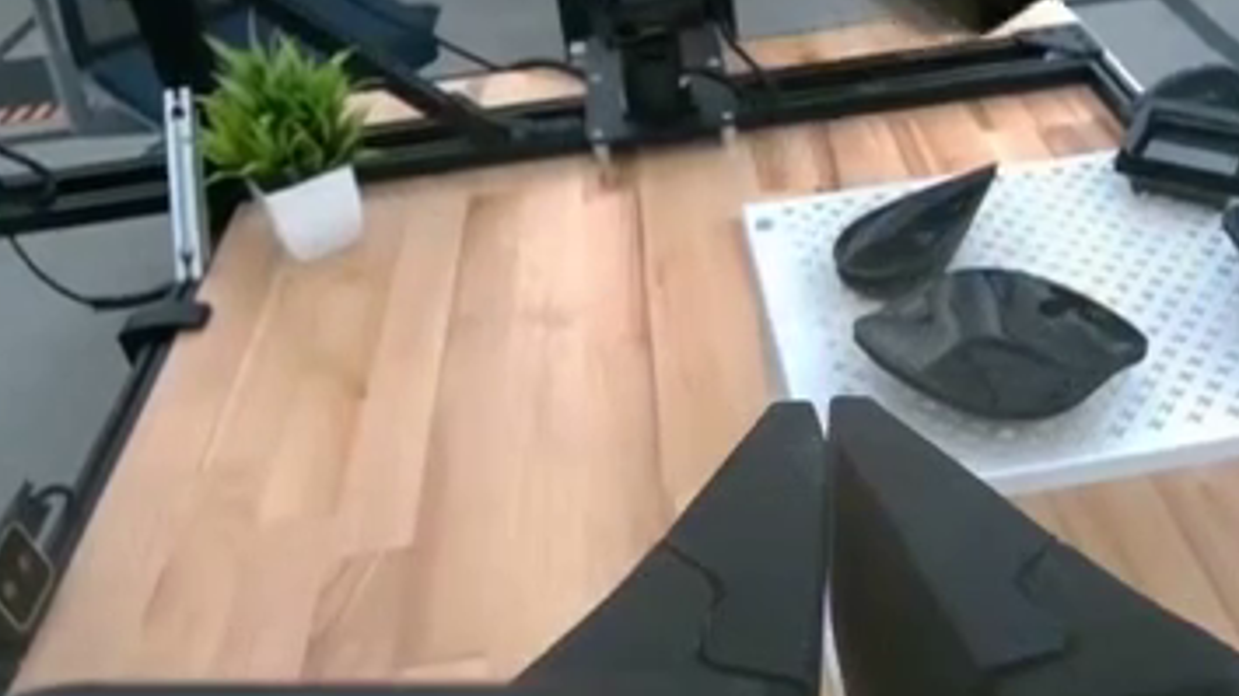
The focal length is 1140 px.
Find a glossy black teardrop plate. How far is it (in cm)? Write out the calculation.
Location: (1002, 344)
Opposite edges: (890, 307), (1106, 379)
Size in pixels = sqrt((1106 - 890)^2 + (379 - 307)^2) = 228 px
Actual size ≈ 8.8 cm
Distance = focal length * actual size / size in pixels = 1140 * 8.8 / 228 = 44.0 cm
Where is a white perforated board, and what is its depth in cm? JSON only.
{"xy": [1230, 396], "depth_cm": 44.6}
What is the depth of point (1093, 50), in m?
0.964
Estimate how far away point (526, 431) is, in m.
0.668
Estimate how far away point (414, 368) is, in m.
0.726
